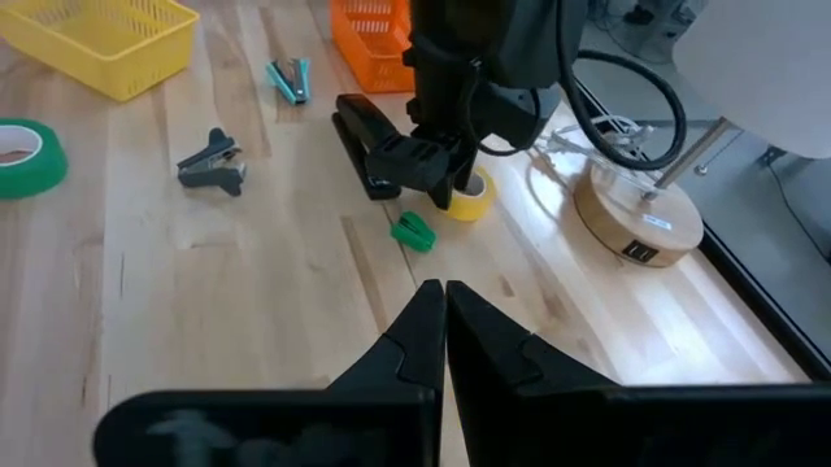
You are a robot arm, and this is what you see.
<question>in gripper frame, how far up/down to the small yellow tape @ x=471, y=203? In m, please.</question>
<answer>down 0.057 m</answer>
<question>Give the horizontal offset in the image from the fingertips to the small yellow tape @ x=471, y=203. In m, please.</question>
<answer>right 0.043 m</answer>
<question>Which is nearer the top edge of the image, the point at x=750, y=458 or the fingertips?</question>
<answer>the fingertips</answer>
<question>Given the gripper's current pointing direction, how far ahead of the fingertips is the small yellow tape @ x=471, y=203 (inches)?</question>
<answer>11.2 in</answer>
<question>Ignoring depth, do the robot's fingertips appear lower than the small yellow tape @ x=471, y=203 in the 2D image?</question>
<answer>yes</answer>
